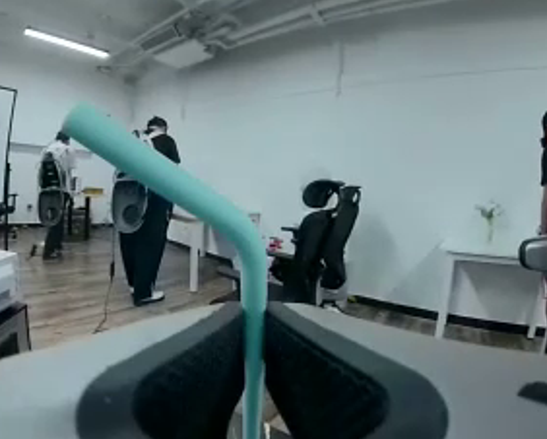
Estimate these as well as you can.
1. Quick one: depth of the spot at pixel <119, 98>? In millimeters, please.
4981 mm
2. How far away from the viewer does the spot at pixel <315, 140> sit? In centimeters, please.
311.2 cm
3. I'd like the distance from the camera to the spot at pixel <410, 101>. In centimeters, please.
250.0 cm
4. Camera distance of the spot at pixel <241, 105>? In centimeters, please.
368.2 cm
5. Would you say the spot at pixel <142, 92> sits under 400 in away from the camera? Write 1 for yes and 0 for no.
1
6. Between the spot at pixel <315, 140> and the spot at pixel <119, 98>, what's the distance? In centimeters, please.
425.6 cm
